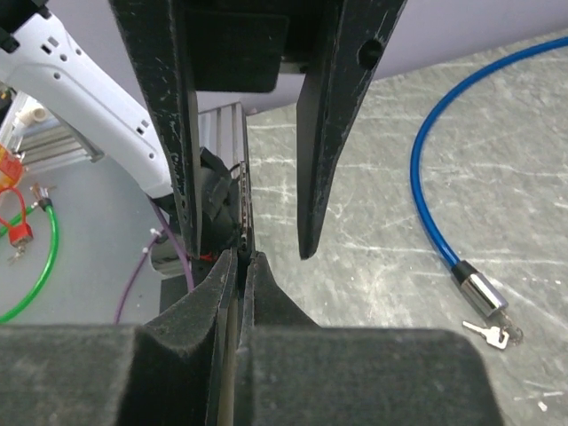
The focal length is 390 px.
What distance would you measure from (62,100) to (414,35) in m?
0.552

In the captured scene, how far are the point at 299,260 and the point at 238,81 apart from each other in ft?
1.158

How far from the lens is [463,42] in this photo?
66.6cm

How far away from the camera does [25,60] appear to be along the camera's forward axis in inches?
12.13

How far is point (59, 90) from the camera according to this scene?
33.2 cm

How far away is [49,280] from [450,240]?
577mm

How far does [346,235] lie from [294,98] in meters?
0.317

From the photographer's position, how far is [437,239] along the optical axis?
0.459 m

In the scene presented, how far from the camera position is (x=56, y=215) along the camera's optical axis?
658 mm

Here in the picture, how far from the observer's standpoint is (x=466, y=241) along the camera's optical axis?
1.521 feet

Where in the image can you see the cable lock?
[480,288]

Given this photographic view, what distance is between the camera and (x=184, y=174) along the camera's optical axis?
13.6cm

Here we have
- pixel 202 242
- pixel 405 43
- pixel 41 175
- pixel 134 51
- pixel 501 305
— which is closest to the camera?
pixel 134 51

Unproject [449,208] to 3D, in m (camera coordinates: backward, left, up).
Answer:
(-0.495, -0.206, 0.006)

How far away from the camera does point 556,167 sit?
1.622 feet

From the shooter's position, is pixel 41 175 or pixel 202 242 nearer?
pixel 202 242

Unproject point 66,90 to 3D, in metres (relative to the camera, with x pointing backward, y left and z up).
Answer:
(-0.333, 0.197, 0.111)

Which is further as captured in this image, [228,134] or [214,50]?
[228,134]
